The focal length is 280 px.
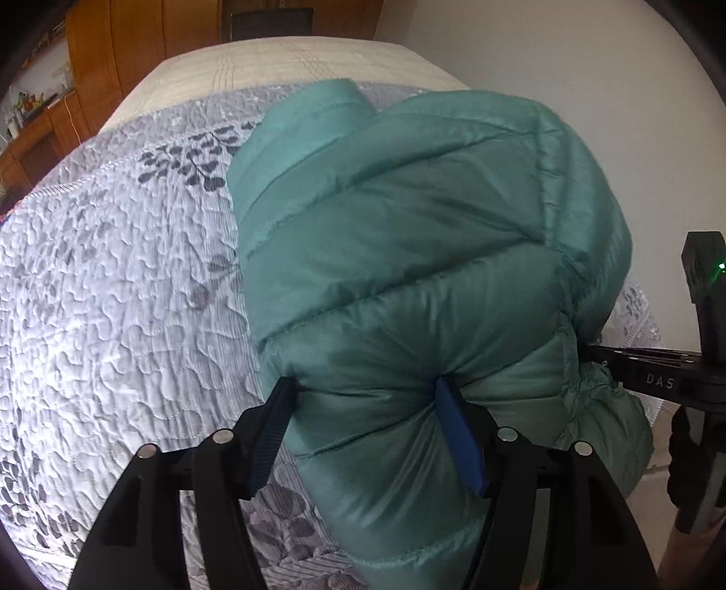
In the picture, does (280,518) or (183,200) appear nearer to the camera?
(280,518)

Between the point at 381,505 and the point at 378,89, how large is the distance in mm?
610

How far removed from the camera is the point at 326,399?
0.368 feet

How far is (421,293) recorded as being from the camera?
0.11 m

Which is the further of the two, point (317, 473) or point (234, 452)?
point (317, 473)

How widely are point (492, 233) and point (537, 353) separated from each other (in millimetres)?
63

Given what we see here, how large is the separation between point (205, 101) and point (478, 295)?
51.2cm

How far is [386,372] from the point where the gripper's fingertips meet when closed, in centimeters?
2.5

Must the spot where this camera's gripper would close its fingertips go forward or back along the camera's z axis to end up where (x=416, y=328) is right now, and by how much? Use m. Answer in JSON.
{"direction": "back", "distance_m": 0.022}

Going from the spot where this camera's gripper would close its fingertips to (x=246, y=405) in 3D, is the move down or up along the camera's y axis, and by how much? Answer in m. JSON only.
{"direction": "down", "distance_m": 0.029}

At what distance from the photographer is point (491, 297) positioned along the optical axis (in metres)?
0.11

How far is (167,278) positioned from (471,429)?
0.23 metres

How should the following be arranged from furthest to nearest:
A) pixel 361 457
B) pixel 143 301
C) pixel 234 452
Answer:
pixel 143 301, pixel 361 457, pixel 234 452

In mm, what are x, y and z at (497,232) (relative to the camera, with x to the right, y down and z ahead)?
(62, -36, 115)

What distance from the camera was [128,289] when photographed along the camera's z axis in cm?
17.7

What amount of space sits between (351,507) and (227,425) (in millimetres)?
102

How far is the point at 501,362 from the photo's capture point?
11.8 cm

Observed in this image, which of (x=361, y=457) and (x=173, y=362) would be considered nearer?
(x=361, y=457)

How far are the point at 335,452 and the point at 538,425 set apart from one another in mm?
99

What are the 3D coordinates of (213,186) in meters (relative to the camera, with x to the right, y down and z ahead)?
(-0.156, -0.128, 0.237)

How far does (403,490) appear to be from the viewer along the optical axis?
9.7 cm

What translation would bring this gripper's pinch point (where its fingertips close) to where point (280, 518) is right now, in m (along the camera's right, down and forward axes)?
(-0.054, 0.100, 0.007)

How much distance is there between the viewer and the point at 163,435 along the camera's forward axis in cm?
14.1

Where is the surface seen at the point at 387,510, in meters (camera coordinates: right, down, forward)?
(0.010, 0.084, 0.094)

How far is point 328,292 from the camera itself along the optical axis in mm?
112

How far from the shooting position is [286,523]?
0.14 m

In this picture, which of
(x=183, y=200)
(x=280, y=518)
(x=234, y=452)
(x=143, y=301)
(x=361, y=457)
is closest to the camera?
(x=234, y=452)
